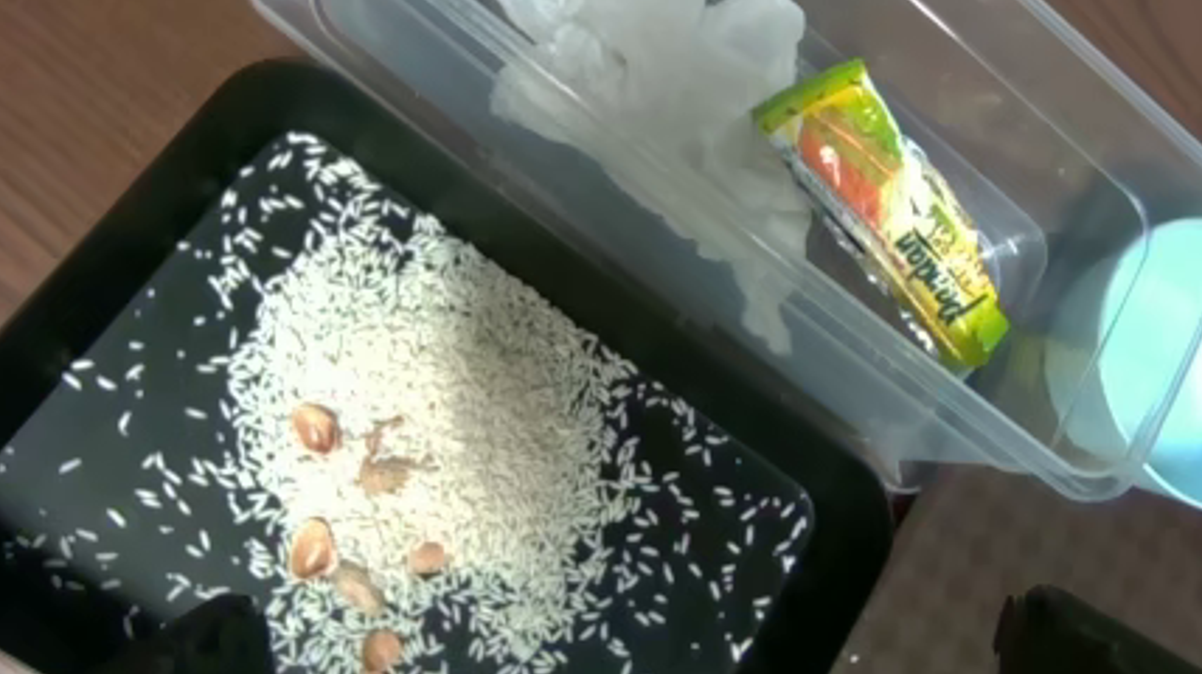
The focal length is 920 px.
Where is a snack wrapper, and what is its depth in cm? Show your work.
Pixel: (877, 189)
Edges: (802, 83), (990, 356)
Size in pixels = √((990 - 802)² + (356 - 83)²) = 331 px
Actual size ≈ 13.5 cm
Depth = focal length · actual size / size in pixels = 920 · 13.5 / 331 = 37.5 cm
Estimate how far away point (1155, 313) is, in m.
0.321
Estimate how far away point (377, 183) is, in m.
0.326
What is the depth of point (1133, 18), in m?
0.455
